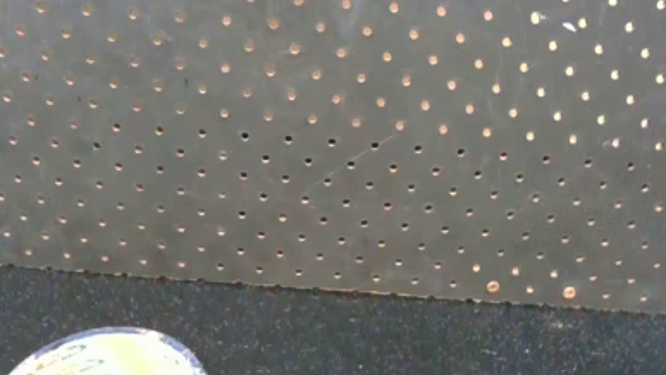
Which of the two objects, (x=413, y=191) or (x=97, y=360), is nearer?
(x=97, y=360)

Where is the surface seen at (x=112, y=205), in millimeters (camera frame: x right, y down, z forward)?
(-141, 11, 351)

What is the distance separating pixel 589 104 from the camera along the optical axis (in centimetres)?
33.6

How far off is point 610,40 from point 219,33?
21.2cm

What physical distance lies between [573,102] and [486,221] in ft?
0.276

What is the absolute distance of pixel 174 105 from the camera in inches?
12.91

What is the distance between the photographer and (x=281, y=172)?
1.132 ft

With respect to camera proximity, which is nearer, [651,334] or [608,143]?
[608,143]

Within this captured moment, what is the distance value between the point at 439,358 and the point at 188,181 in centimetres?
18.6

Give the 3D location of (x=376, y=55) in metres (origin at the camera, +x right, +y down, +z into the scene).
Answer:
(0.023, -0.072, 0.321)

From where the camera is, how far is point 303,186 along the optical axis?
1.145 ft

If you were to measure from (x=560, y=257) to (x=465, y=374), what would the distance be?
0.347 feet

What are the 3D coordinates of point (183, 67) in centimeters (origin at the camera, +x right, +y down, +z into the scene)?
(-8.6, -6.8, 32.0)

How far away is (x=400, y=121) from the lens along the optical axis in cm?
33.5

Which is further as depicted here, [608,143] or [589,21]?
[608,143]

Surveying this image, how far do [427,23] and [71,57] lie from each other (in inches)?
7.88

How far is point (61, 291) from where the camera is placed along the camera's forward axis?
13.69 inches

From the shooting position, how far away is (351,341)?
33.6 cm

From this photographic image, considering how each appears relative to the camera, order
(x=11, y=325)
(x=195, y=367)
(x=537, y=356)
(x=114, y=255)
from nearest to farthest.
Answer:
(x=195, y=367)
(x=11, y=325)
(x=537, y=356)
(x=114, y=255)

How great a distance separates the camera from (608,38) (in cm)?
32.4

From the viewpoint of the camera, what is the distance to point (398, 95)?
0.329 meters

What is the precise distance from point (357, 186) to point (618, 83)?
156mm

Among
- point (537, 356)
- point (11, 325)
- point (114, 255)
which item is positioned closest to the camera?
point (11, 325)
